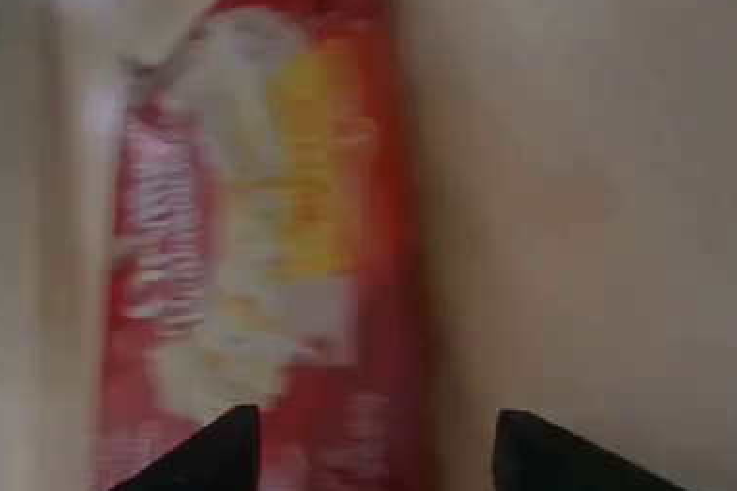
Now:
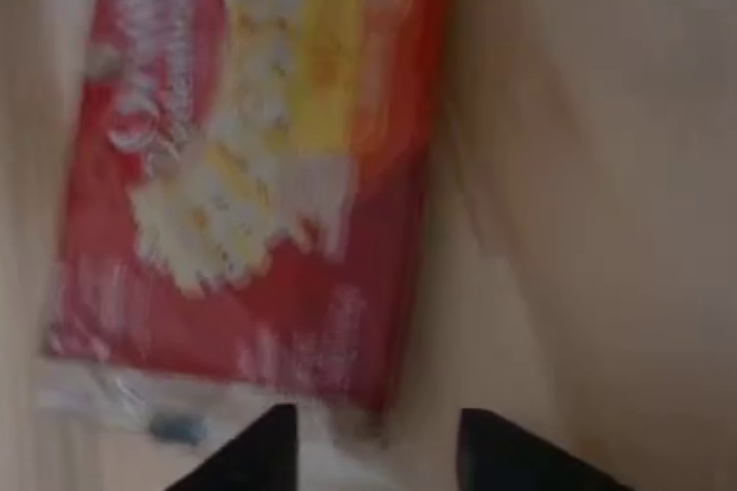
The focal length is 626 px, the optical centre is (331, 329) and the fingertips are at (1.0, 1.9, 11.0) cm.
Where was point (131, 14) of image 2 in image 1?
[142, 208]
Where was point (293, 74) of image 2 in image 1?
[282, 217]
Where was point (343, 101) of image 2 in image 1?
[330, 230]
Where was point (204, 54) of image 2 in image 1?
[207, 222]
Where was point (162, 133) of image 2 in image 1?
[176, 297]
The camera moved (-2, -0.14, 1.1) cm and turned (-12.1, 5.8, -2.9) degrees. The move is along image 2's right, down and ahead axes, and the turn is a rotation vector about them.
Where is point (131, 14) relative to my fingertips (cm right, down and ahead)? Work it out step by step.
Same point in image 1: (142, 208)
Lens distortion: small
Corrected for the turn = (142, 208) rotated by (12.1, -5.8, 2.9) degrees = (65, 42)
Disparity in x = 65 − 131 = -66 px
Pixels from centre = 65 − 331 = -266 px
Depth = (focal length × move right − pixels from centre × move ahead) ÷ disparity = (626 × (-2) − (-266) × 1.1) ÷ (-66) = (-1252 − (-292.6)) ÷ (-66) = -959.4 ÷ (-66) = 14.5 cm
Right of the camera = (x − centre x) × depth ÷ focal length = (131 − 331) × 14.5 ÷ 626 = -4.6 cm
Down from the camera = (y − centre y) × depth ÷ focal length = (14 − 329) × 14.5 ÷ 626 = -7.3 cm
From the fingertips = (right, down, depth) − fingertips = (-4.6, -7.3, 14.5) − (1.0, 1.9, 11.0) = (-5.6, -9.2, 3.5) cm
If I closed now, would that point be between the fingertips? no
